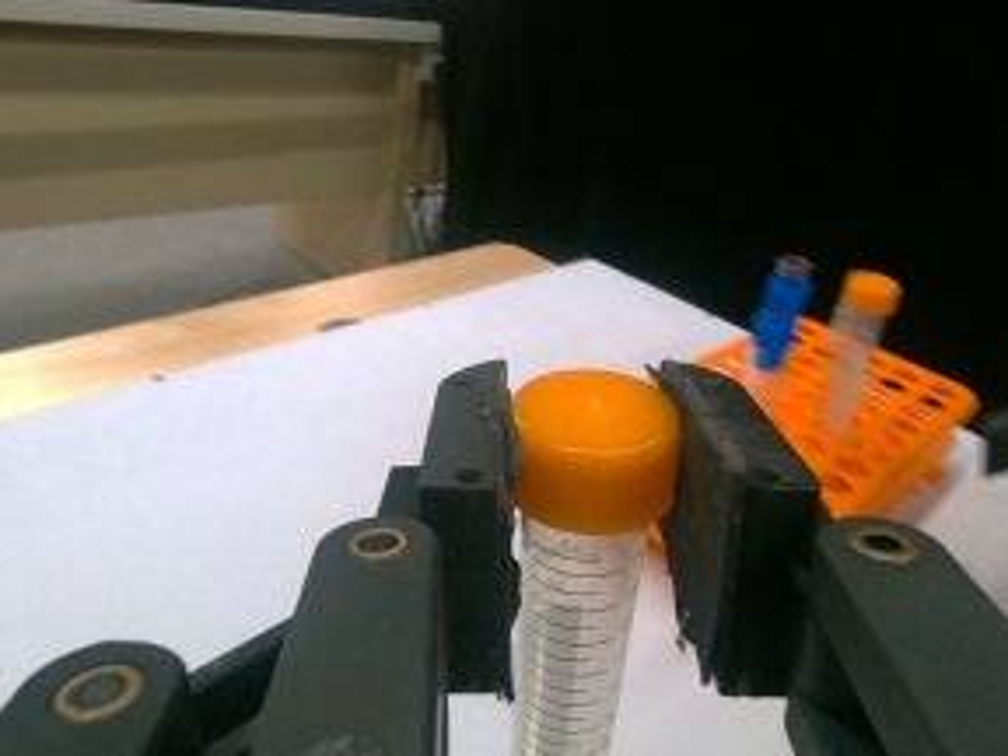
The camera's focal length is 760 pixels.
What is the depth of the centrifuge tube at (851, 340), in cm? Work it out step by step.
Physical size ≈ 7.1 cm
Opposite edges: (823, 412), (878, 276)
Size in pixels = sqrt((878 - 823)^2 + (412 - 276)^2) = 147 px
Distance = focal length * physical size / size in pixels = 760 * 7.1 / 147 = 36.7 cm
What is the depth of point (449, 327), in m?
0.53
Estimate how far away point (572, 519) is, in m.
0.10
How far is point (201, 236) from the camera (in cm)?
224.5
